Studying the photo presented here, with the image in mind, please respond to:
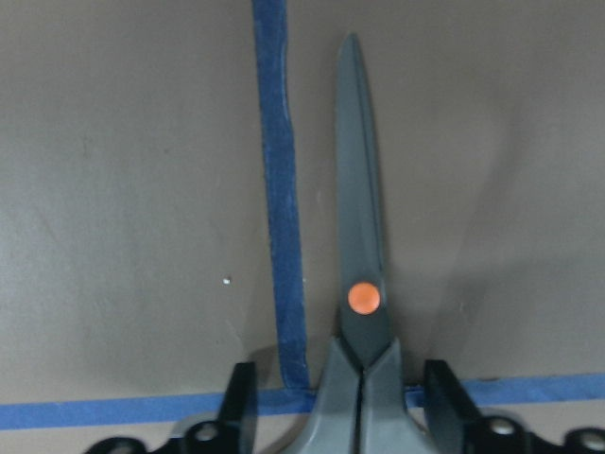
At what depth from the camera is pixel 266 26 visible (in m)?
0.134

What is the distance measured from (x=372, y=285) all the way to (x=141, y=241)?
3.11 inches

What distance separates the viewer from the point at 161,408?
15.7 centimetres

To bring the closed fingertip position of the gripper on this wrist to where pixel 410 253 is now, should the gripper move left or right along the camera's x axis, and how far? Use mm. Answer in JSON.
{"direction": "right", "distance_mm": 23}

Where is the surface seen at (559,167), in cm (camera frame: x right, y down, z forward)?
(8.1, -1.9, 14.1)

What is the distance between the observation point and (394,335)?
0.151 metres

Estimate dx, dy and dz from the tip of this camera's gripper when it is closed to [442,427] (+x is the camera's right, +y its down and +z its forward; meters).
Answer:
(0.029, 0.002, -0.029)

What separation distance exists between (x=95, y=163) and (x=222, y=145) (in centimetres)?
4.2

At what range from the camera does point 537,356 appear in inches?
6.02

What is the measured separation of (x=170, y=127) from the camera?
0.139 meters

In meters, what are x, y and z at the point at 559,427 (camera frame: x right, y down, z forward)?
(0.092, 0.073, 0.158)

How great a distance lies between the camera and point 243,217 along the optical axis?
0.471 feet

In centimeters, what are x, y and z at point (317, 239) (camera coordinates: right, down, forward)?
(0.3, 0.5, 14.6)

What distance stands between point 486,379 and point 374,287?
0.054 metres

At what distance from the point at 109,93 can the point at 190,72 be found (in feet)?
0.089

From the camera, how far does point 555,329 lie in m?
0.151

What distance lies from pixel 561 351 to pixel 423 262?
6.0 centimetres

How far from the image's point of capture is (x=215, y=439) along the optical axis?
10.6cm

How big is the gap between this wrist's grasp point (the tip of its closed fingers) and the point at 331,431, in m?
0.016

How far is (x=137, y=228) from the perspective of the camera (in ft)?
0.479

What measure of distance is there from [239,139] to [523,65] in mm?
91
